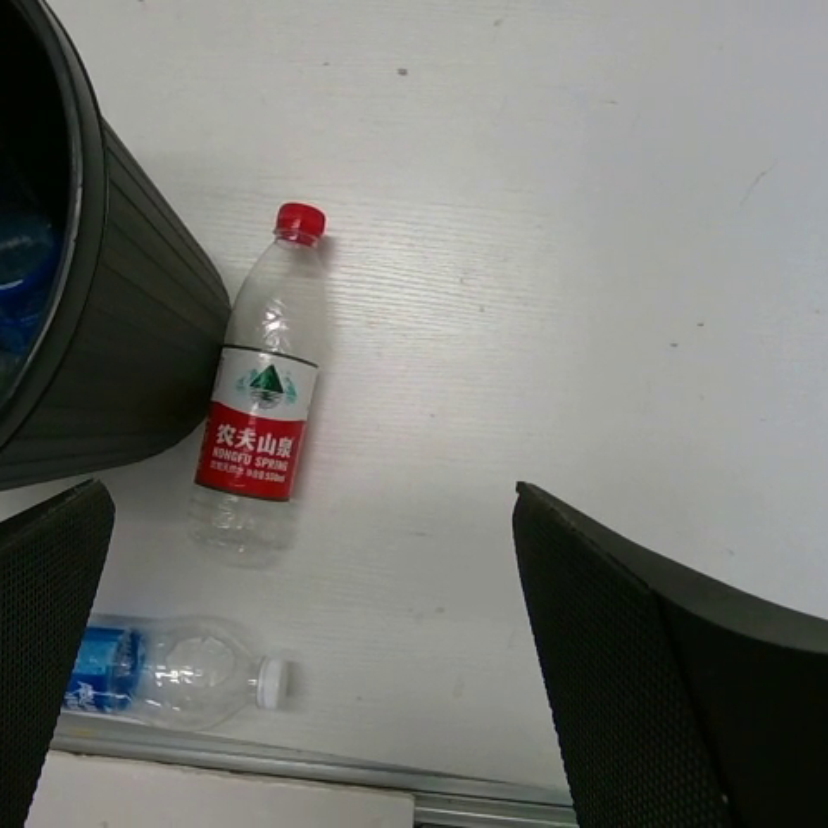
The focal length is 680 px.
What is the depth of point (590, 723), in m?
0.105
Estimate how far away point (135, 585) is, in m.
0.481
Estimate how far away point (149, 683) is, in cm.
45.1
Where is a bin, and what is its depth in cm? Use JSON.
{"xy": [109, 387], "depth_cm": 29.1}
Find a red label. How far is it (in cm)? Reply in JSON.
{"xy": [252, 452], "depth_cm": 41.3}
